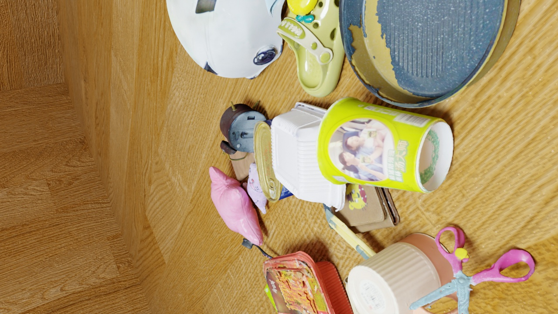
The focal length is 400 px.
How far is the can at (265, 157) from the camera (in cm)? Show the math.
Endpoints: (257, 122), (279, 200)
Physical span: about 14.2 cm
Apparent span = sqrt((279 - 257)^2 + (200 - 122)^2) = 81 px
Depth = focal length * physical span / apparent span = 400 * 14.2 / 81 = 70.1 cm
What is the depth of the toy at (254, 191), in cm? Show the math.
Endpoints: (249, 165), (265, 214)
Physical span: about 10.1 cm
Apparent span = sqrt((265 - 249)^2 + (214 - 165)^2) = 52 px
Depth = focal length * physical span / apparent span = 400 * 10.1 / 52 = 77.7 cm
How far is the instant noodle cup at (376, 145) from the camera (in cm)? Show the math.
Endpoints: (317, 138), (453, 151)
Physical span: about 15.6 cm
Apparent span = sqrt((453 - 317)^2 + (151 - 138)^2) = 137 px
Depth = focal length * physical span / apparent span = 400 * 15.6 / 137 = 45.5 cm
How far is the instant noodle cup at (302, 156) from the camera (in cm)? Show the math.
Endpoints: (301, 102), (328, 206)
Physical span: about 15.9 cm
Apparent span = sqrt((328 - 301)^2 + (206 - 102)^2) = 107 px
Depth = focal length * physical span / apparent span = 400 * 15.9 / 107 = 59.4 cm
